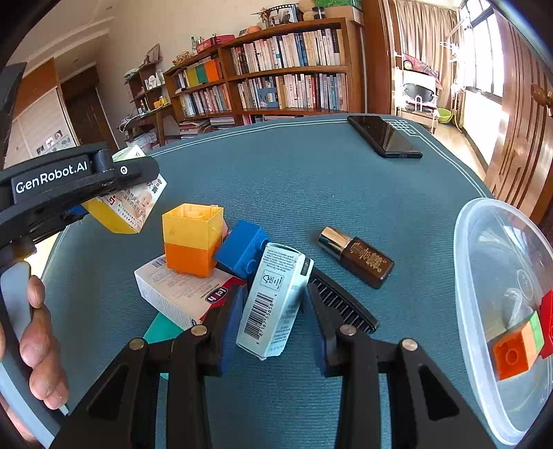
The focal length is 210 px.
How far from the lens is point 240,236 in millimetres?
129

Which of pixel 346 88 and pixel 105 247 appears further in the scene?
pixel 346 88

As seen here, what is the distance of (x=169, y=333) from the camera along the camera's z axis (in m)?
0.124

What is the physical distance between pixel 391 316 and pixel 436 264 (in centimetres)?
6.3

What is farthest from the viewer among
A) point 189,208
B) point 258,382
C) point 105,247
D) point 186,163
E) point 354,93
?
point 354,93

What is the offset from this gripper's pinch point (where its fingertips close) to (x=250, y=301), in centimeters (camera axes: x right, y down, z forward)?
(-1.3, -0.2, -2.0)

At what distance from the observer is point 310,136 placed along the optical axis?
0.323 m

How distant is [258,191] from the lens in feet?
0.761

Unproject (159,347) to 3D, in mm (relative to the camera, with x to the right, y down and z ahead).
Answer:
(-43, 43, 65)

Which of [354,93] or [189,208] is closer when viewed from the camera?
[189,208]

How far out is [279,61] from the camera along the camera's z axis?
886mm

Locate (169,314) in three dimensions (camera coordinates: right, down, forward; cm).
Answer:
(-6.7, 5.1, 12.0)

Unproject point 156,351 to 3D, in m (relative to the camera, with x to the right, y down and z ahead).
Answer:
(-0.044, 0.043, 0.063)

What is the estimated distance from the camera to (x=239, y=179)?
257 millimetres

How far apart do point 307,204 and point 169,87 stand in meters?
2.011

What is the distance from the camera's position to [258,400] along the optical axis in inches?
3.99

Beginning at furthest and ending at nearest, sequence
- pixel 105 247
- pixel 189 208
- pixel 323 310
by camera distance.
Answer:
pixel 105 247, pixel 189 208, pixel 323 310

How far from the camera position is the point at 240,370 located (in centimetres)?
11.6

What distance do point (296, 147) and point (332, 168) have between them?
82 mm

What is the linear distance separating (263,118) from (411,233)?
131.6 cm

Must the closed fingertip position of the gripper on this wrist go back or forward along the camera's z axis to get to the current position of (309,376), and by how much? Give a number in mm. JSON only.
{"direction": "back", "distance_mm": 22}

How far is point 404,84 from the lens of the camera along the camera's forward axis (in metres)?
1.785

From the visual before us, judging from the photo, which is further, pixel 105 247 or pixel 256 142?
pixel 256 142

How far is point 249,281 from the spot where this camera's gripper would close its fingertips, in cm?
1.7

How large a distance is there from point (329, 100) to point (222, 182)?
987 millimetres

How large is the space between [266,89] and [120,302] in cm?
131.2

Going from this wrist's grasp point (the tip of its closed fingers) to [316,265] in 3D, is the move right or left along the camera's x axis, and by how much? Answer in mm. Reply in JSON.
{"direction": "right", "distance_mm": 32}
